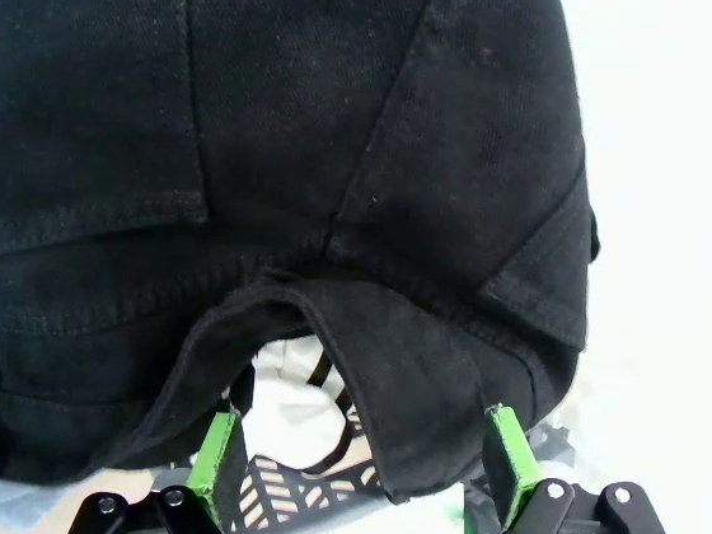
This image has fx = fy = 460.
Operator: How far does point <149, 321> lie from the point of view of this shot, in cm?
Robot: It's roughly 13.3 centimeters from the lens.
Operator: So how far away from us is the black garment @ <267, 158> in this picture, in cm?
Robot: It's about 12.0 centimeters away.
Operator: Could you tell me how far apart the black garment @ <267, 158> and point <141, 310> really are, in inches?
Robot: 2.4 inches
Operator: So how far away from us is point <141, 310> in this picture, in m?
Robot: It's about 0.131 meters away.
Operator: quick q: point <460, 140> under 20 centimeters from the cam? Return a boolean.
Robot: True
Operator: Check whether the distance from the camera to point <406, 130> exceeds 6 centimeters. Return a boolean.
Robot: True
